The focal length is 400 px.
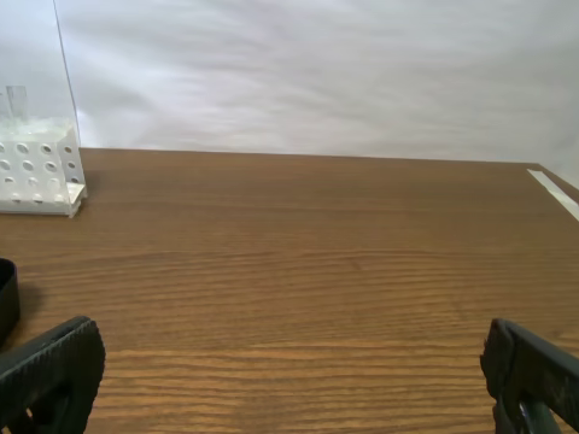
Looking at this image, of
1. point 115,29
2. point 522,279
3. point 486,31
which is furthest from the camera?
point 486,31

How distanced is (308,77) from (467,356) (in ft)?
1.395

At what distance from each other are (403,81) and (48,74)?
19.75 inches

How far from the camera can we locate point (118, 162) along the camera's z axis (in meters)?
0.563

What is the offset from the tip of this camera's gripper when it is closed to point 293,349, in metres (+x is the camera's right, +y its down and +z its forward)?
(0.003, 0.072, 0.209)

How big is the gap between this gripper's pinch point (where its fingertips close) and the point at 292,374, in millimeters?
207

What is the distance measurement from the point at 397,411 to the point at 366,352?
5.2 centimetres

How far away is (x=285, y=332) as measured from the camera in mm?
322

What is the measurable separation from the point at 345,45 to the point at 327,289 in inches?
14.36

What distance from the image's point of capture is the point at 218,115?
0.593 metres

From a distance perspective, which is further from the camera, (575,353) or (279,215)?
(279,215)

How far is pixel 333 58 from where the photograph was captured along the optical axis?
0.565m

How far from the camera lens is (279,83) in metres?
0.578

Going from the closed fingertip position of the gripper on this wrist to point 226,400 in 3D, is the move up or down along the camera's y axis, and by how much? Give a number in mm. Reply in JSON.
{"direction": "down", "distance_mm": 94}

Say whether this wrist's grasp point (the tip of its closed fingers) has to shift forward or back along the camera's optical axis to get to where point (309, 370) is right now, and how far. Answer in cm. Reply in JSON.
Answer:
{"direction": "forward", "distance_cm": 19.4}

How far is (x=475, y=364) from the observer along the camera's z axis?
0.310 meters

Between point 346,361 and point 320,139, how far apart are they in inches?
15.98

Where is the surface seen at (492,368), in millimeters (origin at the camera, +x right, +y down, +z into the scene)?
(49, 36, 94)

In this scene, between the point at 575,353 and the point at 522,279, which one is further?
the point at 522,279

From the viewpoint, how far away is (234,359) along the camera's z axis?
0.967 feet

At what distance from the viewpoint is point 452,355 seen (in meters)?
0.318

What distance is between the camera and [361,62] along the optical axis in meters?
0.572

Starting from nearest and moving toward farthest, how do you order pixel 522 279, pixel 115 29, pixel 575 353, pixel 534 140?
pixel 575 353
pixel 522 279
pixel 115 29
pixel 534 140

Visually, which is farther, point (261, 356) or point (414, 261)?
point (414, 261)

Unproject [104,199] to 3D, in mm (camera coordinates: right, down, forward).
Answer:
(-222, -21, 474)

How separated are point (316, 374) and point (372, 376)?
4.2 centimetres

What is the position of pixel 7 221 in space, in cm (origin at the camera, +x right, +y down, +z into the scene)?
(-30.0, 0.4, 41.9)
